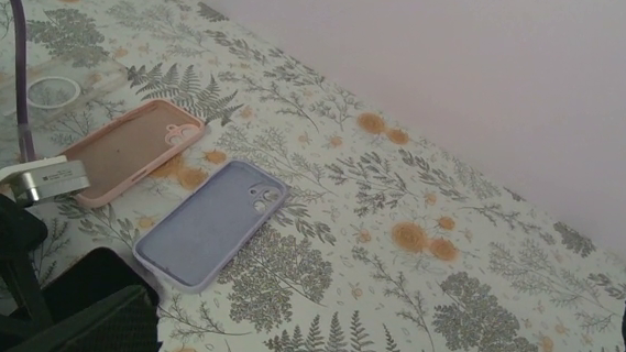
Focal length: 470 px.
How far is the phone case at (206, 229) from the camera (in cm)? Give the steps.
Real size ≈ 15.5 cm
Edges: (160, 276), (264, 171)
Size in pixels = sqrt((264 - 160)^2 + (276 - 171)^2) = 148 px
Depth = focal length * real size / size in pixels = 470 * 15.5 / 148 = 49.2 cm
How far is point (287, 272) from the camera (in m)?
0.455
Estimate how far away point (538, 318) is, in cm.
50.0
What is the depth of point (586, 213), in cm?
59.0
